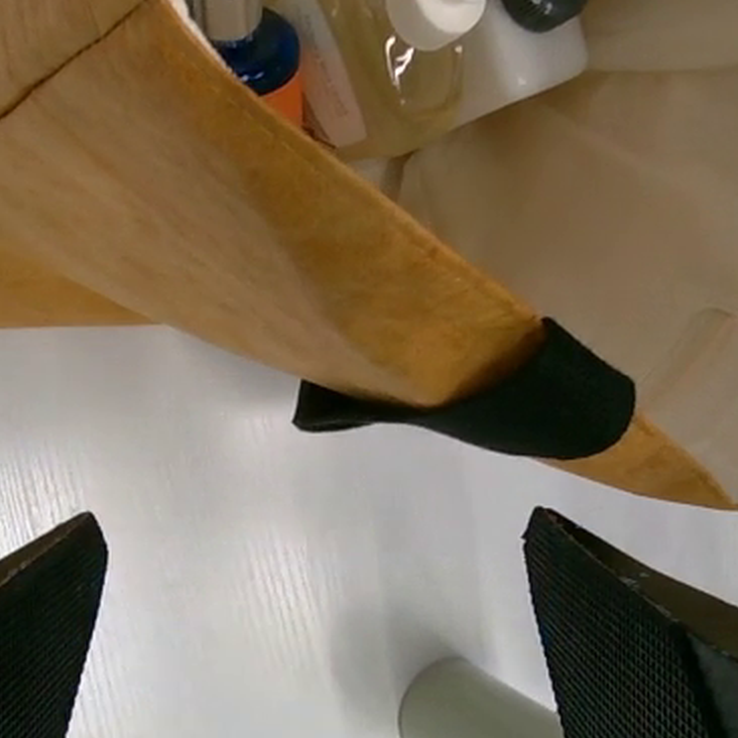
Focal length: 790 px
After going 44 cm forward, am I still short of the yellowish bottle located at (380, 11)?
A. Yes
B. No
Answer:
B.
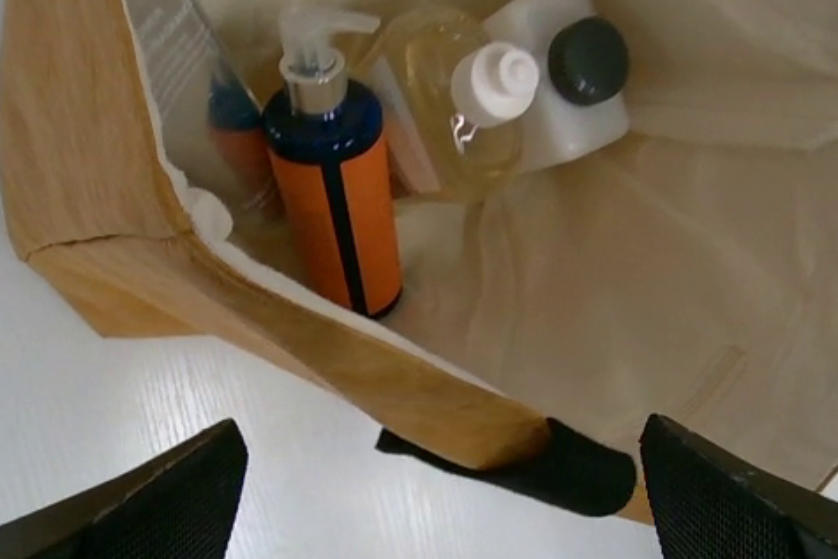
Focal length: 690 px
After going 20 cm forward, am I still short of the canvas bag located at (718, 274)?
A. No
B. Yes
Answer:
A.
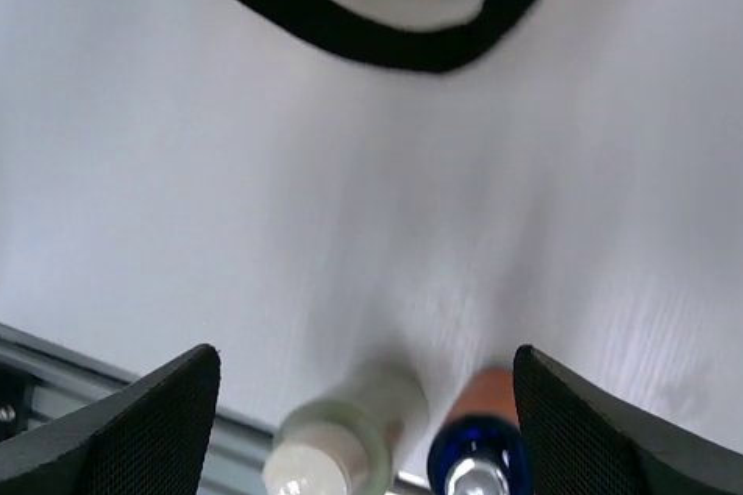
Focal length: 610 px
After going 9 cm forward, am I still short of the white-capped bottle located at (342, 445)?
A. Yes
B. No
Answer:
B.
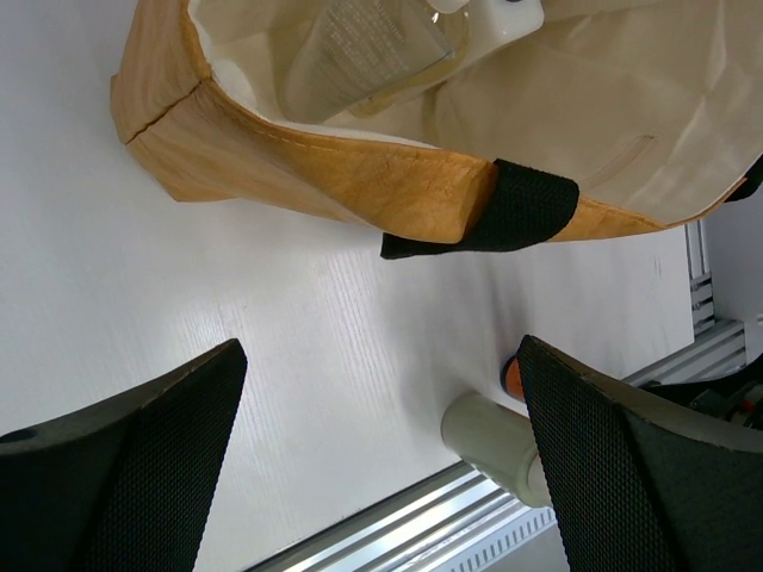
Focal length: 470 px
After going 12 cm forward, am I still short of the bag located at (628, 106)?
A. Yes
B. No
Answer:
A.
